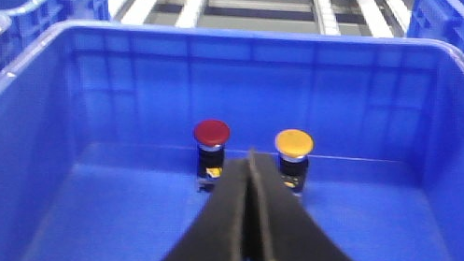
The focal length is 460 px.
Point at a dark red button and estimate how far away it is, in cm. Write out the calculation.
Position in the image: (212, 132)
Edges: (194, 132), (230, 132)
Apparent span = 230 − 194 = 36 px
True span ≈ 3.7 cm
Depth = focal length × true span ÷ apparent span = 460 × 3.7 ÷ 36 = 47.3 cm
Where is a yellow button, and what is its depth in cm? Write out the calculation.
Position in the image: (293, 141)
Edges: (275, 143), (313, 143)
Apparent span = 313 − 275 = 38 px
True span ≈ 3.8 cm
Depth = focal length × true span ÷ apparent span = 460 × 3.8 ÷ 38 = 46.0 cm
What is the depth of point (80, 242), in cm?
45.3
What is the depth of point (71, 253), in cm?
44.1
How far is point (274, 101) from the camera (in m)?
0.530
